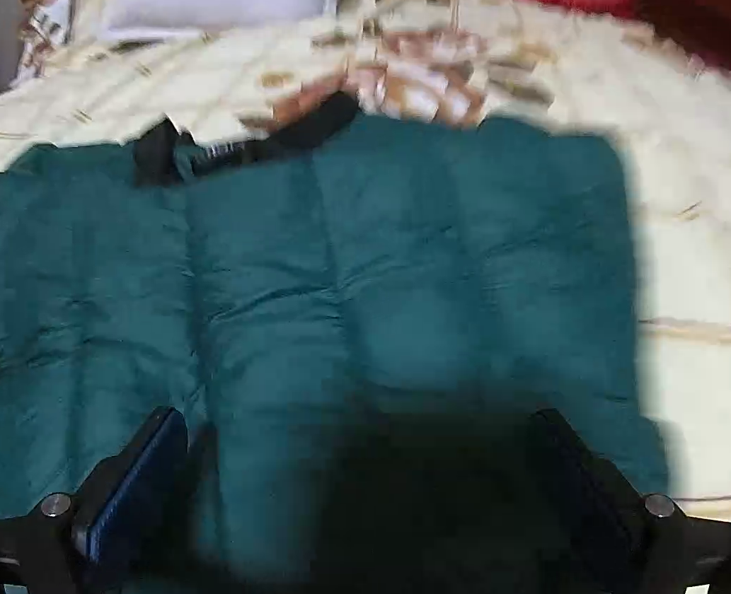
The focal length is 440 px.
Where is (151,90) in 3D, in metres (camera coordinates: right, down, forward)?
(-0.239, -0.234, 0.411)

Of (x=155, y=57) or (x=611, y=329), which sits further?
(x=155, y=57)

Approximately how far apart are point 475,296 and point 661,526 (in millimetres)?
131

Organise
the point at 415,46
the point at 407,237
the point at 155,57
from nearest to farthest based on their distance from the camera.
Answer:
the point at 407,237
the point at 415,46
the point at 155,57

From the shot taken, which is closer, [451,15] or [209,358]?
[209,358]

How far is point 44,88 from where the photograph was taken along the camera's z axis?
48.8 cm

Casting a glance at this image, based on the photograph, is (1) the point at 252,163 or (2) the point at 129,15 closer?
(1) the point at 252,163

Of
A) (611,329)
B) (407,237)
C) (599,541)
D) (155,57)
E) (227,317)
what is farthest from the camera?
(155,57)

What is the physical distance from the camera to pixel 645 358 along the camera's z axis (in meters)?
0.18

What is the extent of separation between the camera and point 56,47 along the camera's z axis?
1.963ft

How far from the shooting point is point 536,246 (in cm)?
19.1

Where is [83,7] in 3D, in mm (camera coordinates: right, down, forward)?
(-547, -572, 584)

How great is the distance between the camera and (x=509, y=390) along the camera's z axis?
6.01 inches

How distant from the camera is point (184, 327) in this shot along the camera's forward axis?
17.2 cm

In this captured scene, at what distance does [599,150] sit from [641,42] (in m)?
0.53

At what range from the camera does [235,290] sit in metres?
0.18

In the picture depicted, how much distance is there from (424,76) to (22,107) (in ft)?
1.87

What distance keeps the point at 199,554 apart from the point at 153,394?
6.5 centimetres

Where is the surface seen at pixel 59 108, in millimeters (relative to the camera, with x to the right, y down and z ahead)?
(-397, -247, 428)

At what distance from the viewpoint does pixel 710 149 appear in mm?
292

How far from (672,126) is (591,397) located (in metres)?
0.33

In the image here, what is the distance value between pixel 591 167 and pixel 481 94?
0.540 ft

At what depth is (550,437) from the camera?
4.02 inches
